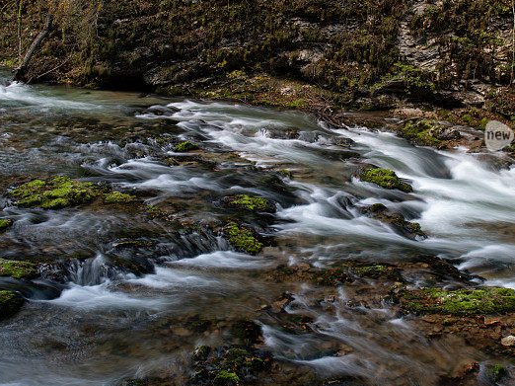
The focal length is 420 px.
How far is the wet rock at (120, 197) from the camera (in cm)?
478.9
